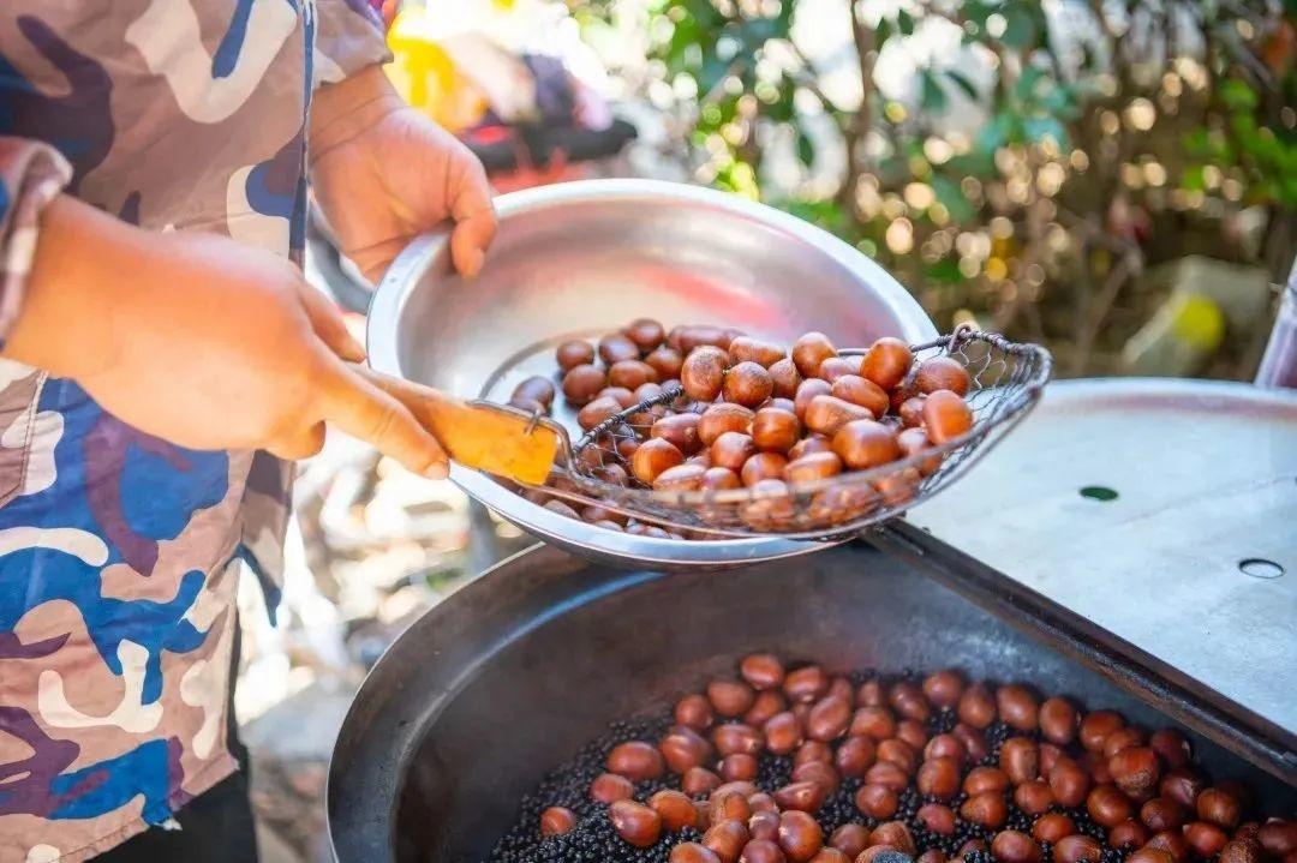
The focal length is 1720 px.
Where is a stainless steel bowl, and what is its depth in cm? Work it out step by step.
Pixel: (609, 289)
Edge pixels: (371, 340), (904, 289)
Size in the image = √((904 - 371)² + (340 - 289)²) = 535 px
Actual size ≈ 29.5 cm
Depth = focal length × actual size / size in the image = 1720 × 29.5 / 535 = 94.8 cm
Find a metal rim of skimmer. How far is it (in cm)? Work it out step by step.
Pixel: (832, 495)
Edge pixels: (537, 487), (1039, 397)
Size in the image = √((1039 - 537)² + (487 - 397)²) = 510 px
Actual size ≈ 21.8 cm
Depth = focal length × actual size / size in the image = 1720 × 21.8 / 510 = 73.5 cm
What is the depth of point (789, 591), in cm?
106.5
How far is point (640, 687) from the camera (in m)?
1.05
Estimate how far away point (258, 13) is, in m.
0.79
